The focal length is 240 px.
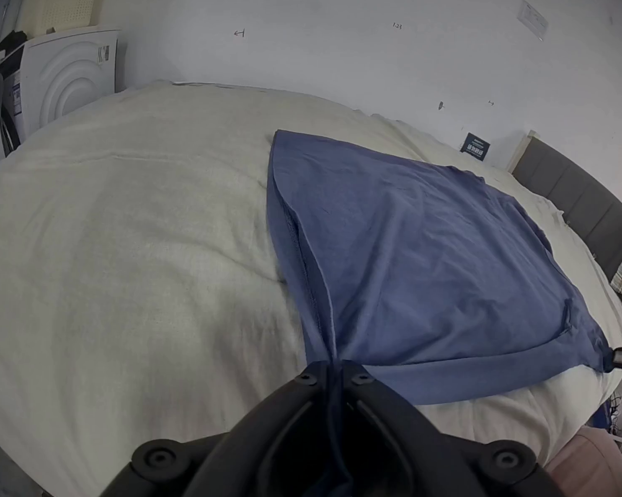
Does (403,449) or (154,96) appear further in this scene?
(154,96)

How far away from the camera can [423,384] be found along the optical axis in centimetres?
13.3

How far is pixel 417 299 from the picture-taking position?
182mm

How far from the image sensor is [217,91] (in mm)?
660

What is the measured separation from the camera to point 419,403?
5.01 inches

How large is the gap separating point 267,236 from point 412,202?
0.185m

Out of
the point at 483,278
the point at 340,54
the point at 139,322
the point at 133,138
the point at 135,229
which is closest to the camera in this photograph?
the point at 139,322

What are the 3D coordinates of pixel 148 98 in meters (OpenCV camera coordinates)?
(-0.500, -0.456, 0.522)

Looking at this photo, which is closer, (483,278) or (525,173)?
(483,278)

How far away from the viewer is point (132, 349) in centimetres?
11.8

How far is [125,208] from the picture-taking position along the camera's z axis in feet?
0.646

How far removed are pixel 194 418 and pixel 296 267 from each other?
0.127 m

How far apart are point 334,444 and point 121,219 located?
24.8 cm

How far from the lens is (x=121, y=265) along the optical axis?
156mm

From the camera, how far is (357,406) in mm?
69

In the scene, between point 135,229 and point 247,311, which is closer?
point 247,311

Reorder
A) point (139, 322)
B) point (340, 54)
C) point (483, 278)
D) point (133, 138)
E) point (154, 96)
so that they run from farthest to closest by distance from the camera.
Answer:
point (340, 54), point (154, 96), point (133, 138), point (483, 278), point (139, 322)

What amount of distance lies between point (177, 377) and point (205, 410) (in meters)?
0.026

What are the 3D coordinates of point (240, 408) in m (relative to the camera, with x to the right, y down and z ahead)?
(-0.043, 0.092, 0.115)

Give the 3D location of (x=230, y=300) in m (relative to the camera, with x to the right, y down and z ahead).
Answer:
(-0.059, 0.037, 0.163)

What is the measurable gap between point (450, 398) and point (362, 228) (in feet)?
0.554

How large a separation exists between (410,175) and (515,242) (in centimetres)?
21.2

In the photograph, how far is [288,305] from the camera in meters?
0.171
